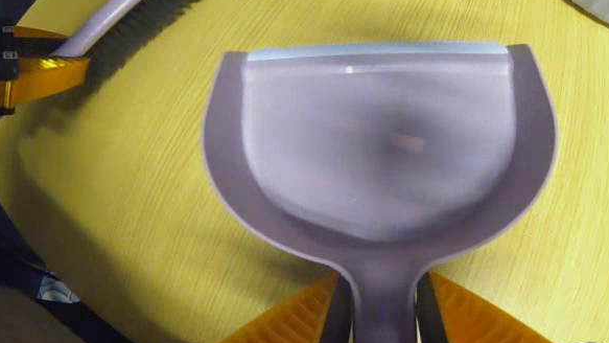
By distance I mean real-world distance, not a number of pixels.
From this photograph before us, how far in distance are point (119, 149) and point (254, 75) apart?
122 mm

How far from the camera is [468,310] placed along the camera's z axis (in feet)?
0.338

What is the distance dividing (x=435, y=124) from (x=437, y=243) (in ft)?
0.229

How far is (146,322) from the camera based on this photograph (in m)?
0.190

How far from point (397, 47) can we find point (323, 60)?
0.136 ft

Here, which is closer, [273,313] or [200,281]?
[273,313]

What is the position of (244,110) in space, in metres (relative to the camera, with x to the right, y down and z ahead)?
(-0.036, -0.039, 0.190)

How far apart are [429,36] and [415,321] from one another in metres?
0.184

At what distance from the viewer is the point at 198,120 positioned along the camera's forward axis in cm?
21.1

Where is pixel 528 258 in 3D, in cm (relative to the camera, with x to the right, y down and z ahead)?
(11.4, 5.7, 14.3)

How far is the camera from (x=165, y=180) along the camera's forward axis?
0.668 feet

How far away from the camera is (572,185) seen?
0.142m

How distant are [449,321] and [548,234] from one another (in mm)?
93

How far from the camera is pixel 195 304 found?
0.183m

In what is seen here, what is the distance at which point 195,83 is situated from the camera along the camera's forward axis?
218 mm

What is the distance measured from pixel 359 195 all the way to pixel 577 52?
0.184m

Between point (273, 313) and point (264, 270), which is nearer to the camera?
point (273, 313)

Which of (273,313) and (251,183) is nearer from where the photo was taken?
(273,313)

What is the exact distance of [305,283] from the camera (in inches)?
6.77

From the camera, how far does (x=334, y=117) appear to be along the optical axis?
0.178 metres

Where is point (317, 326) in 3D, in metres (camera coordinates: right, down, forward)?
(0.001, 0.063, 0.108)
